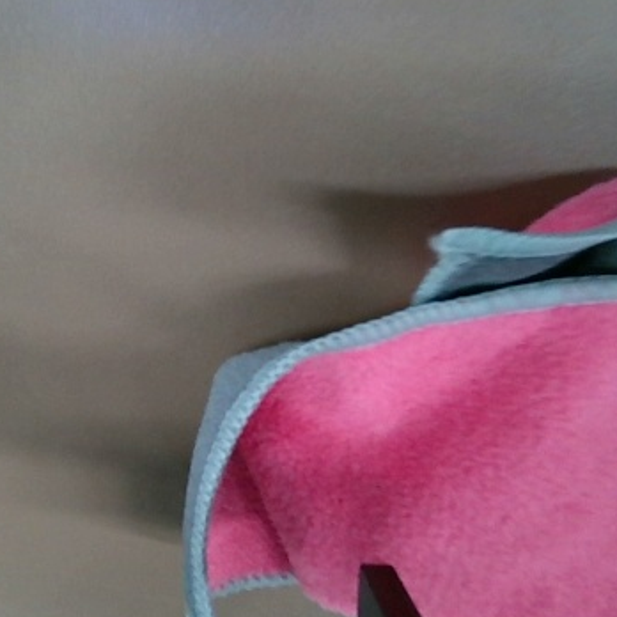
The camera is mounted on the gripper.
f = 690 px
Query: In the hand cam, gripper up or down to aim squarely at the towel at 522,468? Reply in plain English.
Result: To face the towel at 522,468 head-on, the arm should shift in its camera frame up.
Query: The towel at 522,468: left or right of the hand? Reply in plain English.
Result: To bring the tool in line with the towel at 522,468, nudge it right.
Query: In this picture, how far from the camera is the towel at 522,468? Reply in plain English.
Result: Along the camera's viewing axis, the towel at 522,468 is 0.167m out.
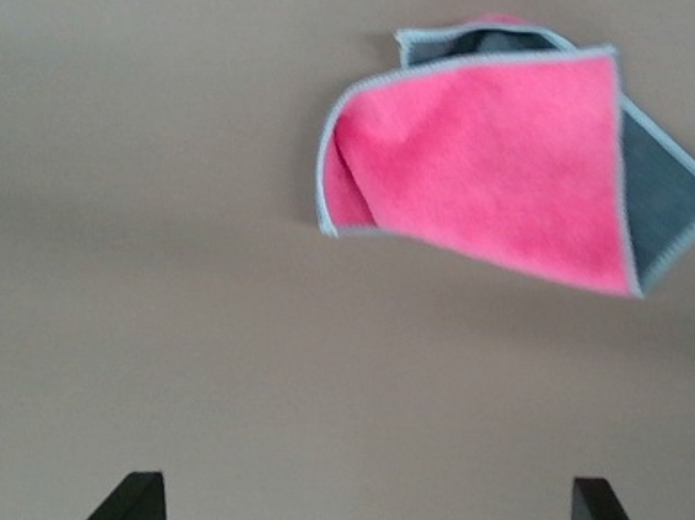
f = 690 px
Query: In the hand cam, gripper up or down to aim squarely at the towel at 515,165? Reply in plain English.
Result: To face the towel at 515,165 head-on, the arm should shift in its camera frame up.
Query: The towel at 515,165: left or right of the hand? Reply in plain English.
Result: To bring the tool in line with the towel at 515,165, nudge it right.
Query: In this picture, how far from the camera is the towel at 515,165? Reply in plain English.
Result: Along the camera's viewing axis, the towel at 515,165 is 0.391m out.
